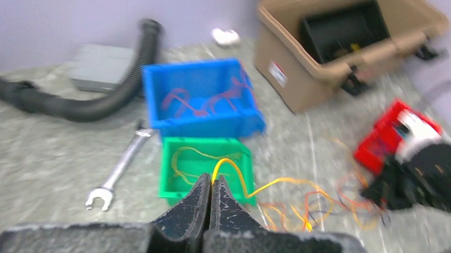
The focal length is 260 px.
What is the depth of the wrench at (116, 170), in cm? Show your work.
Real span ≈ 17.3 cm
Edge pixels: (100, 197), (144, 127)
Apparent span = √((144 - 100)² + (197 - 127)²) = 83 px
Distance from the camera = focal length × real span / apparent span = 260 × 17.3 / 83 = 54.2 cm
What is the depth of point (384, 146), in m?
0.65
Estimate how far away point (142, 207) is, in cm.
51.1
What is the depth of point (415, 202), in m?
0.41
